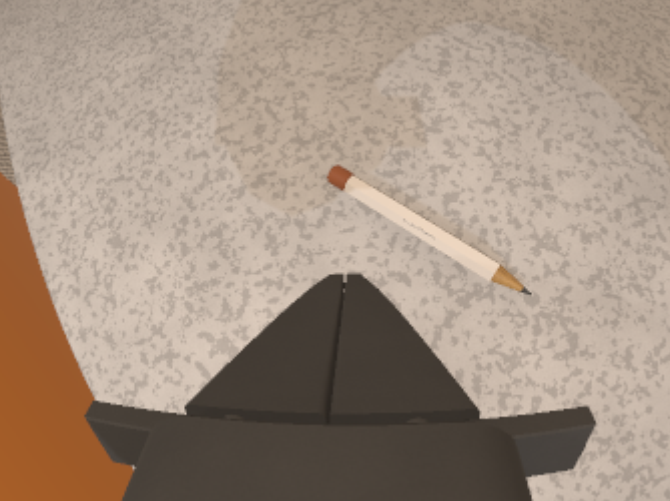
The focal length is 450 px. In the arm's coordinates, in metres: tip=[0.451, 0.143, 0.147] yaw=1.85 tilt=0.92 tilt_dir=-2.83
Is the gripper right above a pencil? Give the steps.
Pencil: pixel (424, 229)
Going straight down, the gripper lands at: (362, 326)
Error right in the picture ≈ 0.030 m
Error up in the picture ≈ 0.043 m
Picture right, in the arm's axes = (cos(yaw), sin(yaw)) = (cos(1.85), sin(1.85)) = (-0.276, 0.961)
Picture up, in the arm's axes = (-sin(yaw), cos(yaw)) = (-0.961, -0.276)
Move = error right × picture right + error up × picture up = 0.030 × (-0.276, 0.961) + 0.043 × (-0.961, -0.276) = (-0.050, 0.017) m
Target = tip + move = (0.451, 0.143) + (-0.050, 0.017) = (0.401, 0.160) m
Length of the move = √((-0.050)² + 0.017²) = 0.053 m
Lined up (within 0.02 m)? 0.053 ≥ 0.02, so no
